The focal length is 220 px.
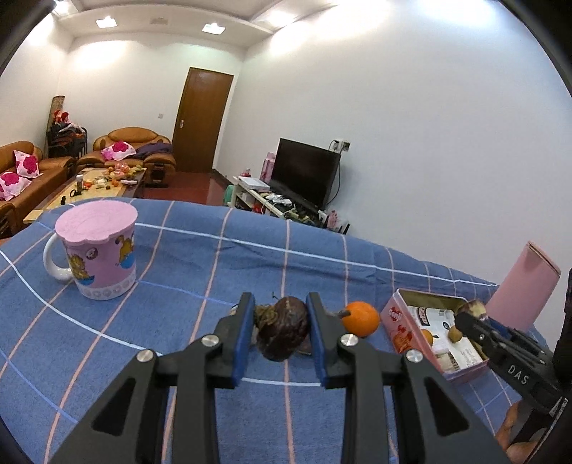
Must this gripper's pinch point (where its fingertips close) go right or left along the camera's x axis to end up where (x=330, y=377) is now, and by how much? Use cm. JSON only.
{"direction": "right", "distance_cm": 1.8}

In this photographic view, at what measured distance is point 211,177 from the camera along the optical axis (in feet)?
12.699

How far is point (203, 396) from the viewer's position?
0.159 feet

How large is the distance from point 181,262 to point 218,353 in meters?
0.221

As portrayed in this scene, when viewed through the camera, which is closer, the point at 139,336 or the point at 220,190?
the point at 139,336

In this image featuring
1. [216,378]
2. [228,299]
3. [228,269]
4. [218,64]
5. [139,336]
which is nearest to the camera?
[216,378]

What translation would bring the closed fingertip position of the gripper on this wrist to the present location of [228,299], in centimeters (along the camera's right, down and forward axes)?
(-5.8, 2.9, 11.0)

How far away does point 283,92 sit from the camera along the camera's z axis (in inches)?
85.11

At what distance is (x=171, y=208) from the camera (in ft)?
0.969

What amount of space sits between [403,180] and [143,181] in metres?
2.218

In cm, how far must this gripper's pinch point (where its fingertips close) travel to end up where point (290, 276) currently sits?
15.8

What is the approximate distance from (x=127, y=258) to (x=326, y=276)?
25.0 centimetres

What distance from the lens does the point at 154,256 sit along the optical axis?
0.857 ft

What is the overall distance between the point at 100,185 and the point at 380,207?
2040 millimetres

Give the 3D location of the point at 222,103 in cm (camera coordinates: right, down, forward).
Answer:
(-109.0, -269.0, 346.4)

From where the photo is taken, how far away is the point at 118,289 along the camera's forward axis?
18.8 cm

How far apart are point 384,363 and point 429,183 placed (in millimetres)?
1329

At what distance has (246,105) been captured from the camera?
2.948 metres

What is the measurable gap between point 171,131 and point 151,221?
156.76 inches

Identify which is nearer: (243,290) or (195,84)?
(243,290)

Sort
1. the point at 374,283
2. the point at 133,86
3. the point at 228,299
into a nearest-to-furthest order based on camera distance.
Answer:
the point at 228,299 < the point at 374,283 < the point at 133,86

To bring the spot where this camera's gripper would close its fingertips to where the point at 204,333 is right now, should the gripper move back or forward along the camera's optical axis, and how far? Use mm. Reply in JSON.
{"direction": "forward", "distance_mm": 59}

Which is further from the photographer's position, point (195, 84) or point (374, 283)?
point (195, 84)

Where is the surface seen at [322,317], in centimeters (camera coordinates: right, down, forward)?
(1.9, 3.3, 9.5)

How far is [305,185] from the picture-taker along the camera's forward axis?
171.1cm

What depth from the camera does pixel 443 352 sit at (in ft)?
0.739

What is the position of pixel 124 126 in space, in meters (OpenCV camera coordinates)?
(-2.689, -2.040, 2.667)
